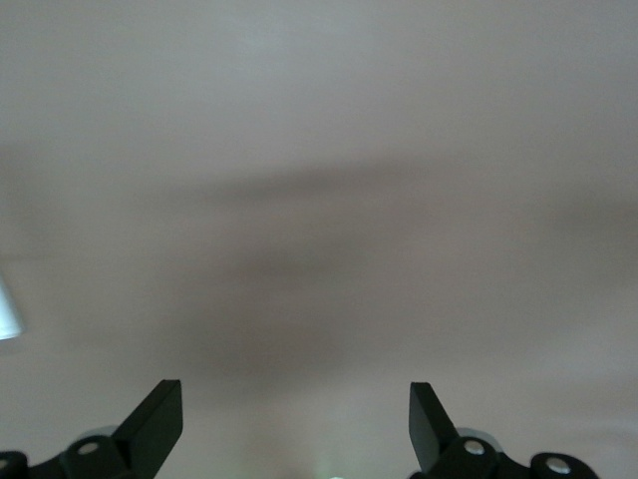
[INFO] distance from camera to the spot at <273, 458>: 24.6 inches
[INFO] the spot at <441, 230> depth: 19.8 inches
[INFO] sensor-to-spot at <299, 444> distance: 24.4 inches
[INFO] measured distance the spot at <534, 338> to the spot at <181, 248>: 20.8 inches
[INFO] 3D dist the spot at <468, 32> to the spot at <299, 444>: 24.4 inches
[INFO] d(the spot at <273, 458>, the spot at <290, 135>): 20.1 inches
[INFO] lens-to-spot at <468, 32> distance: 16.3 inches
